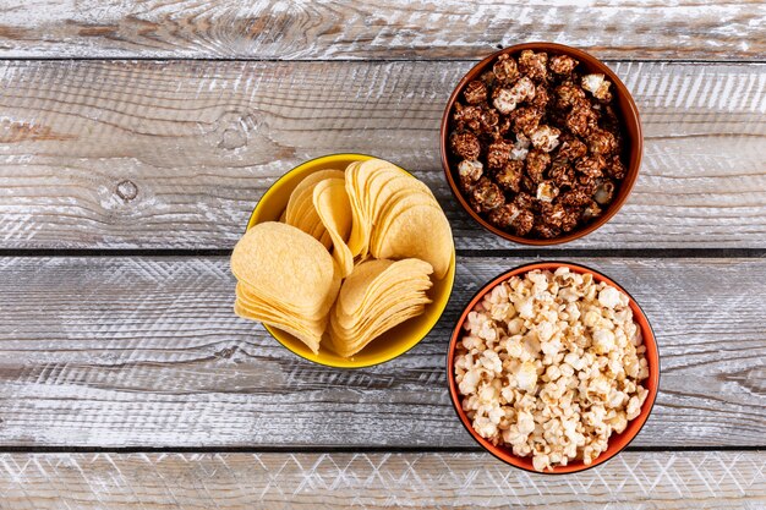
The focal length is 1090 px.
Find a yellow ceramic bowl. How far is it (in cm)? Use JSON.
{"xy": [389, 338], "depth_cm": 72.9}
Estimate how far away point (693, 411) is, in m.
0.798
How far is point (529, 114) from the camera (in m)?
0.728
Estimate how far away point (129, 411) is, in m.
0.804
